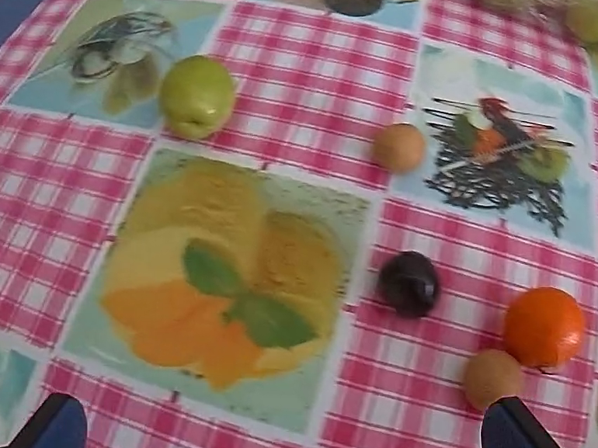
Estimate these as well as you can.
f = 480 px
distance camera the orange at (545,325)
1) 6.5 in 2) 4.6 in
1
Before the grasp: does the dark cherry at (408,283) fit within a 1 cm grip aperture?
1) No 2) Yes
1
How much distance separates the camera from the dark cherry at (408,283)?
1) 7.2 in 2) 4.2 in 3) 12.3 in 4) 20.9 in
1
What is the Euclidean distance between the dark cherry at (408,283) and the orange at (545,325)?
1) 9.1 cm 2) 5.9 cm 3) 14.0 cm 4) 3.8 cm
2
